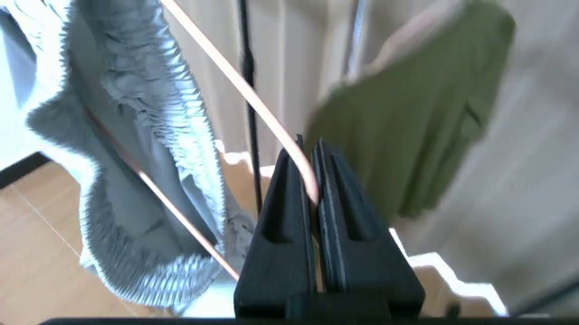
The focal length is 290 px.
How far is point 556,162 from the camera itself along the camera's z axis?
0.695 m

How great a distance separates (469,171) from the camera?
840 millimetres

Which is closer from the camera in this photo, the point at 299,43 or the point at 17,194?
the point at 299,43

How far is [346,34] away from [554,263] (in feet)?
3.085

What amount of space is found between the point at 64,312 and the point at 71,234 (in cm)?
35.2

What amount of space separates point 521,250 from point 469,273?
8.76 inches

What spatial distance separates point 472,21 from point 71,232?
1.623 m

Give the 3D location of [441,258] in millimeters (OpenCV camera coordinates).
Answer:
(602, 373, 1139)

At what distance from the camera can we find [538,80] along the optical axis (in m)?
0.611

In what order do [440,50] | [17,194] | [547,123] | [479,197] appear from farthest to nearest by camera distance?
[17,194]
[479,197]
[547,123]
[440,50]

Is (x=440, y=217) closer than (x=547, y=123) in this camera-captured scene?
No

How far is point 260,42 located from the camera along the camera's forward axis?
895 mm

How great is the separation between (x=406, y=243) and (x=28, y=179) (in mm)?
1869

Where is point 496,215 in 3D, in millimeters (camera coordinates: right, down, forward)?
(640, 160, 895)

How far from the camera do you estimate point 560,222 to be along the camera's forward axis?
31.41 inches

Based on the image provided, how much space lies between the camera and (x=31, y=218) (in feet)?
4.516

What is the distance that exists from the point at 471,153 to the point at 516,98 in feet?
0.601

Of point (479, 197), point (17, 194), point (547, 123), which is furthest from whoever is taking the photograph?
point (17, 194)

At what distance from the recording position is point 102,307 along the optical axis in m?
1.107

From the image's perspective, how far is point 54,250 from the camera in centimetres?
127.0

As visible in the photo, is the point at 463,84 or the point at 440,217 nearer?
the point at 463,84

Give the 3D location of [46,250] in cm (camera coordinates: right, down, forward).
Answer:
(-104.5, 38.1, 127.1)

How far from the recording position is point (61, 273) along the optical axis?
120.5 cm
